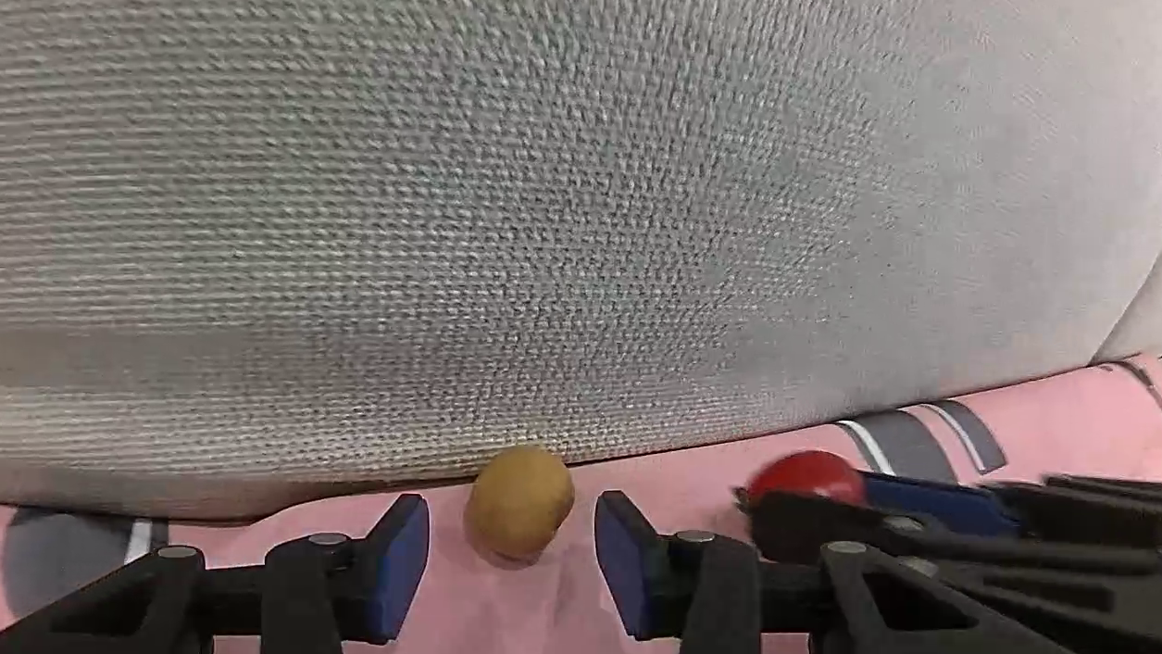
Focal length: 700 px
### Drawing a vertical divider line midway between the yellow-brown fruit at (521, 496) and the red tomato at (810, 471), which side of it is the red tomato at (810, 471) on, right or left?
Right.

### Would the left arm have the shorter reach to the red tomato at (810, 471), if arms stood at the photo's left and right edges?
No.

